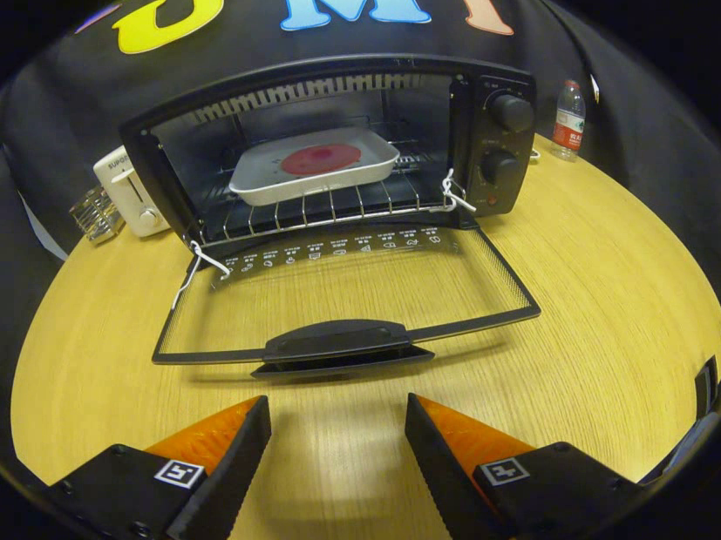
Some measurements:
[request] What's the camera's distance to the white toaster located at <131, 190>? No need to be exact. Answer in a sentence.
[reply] The white toaster located at <131, 190> has a depth from the camera of 25 cm.
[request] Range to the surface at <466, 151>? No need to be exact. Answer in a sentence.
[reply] The z-distance from the camera to the surface at <466, 151> is 21 cm.
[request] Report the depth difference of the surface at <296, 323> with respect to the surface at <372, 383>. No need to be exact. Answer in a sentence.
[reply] The difference in camera distance, the surface at <296, 323> minus the surface at <372, 383>, is 4 cm.
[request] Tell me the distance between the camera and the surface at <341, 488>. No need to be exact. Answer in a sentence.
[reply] From where the picture was taken, the surface at <341, 488> is about 12 cm away.
